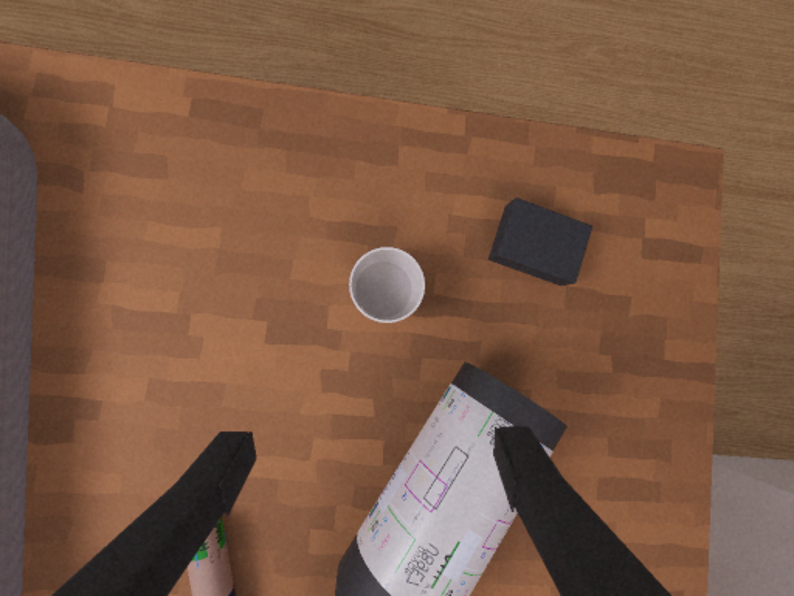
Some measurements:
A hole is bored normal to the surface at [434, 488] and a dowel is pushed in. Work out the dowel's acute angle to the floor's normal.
39°
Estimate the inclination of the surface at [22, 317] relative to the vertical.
0°
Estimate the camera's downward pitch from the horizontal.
84°
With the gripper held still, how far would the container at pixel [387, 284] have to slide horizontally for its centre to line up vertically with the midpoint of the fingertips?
56 millimetres
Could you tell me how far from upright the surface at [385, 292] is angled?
90°
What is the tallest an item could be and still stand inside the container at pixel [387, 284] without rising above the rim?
31 millimetres
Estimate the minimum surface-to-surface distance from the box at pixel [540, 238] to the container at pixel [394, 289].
52 millimetres
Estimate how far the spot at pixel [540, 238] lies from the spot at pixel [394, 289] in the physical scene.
98 millimetres
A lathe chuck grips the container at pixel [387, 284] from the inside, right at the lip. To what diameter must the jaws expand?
40 millimetres
